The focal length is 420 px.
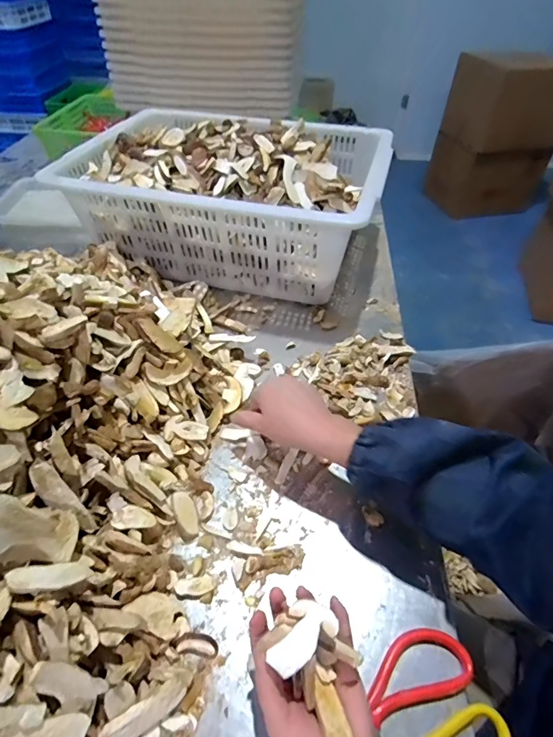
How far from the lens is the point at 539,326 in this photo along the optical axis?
1.935 m

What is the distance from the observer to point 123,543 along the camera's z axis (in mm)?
404

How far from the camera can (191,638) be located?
38.2 centimetres

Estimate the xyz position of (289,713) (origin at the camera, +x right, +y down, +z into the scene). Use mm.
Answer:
(9, 253, 307)

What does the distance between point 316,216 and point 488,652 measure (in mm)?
556

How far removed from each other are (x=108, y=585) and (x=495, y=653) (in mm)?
393

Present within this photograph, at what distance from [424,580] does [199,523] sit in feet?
0.799

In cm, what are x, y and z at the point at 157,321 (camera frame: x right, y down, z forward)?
(-16.8, -6.6, 59.0)

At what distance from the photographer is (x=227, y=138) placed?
75.4 cm

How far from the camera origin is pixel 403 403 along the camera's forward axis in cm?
59.0

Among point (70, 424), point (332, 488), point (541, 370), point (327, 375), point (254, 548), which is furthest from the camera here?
point (541, 370)

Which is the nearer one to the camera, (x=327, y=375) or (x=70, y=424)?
(x=70, y=424)

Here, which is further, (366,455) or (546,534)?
(366,455)

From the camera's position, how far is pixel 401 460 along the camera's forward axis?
0.384 metres

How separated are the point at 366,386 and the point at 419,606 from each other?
28.5 cm

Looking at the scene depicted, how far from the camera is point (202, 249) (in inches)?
28.17

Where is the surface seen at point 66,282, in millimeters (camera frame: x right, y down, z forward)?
(-242, -99, 483)

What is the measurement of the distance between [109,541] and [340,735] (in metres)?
0.248

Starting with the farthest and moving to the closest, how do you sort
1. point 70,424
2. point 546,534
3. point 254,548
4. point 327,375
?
1. point 327,375
2. point 254,548
3. point 70,424
4. point 546,534

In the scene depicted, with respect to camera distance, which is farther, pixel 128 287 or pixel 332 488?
pixel 128 287

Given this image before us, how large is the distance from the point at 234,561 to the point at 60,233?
32.12 inches

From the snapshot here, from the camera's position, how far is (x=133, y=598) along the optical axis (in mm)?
383

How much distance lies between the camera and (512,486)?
1.199 feet
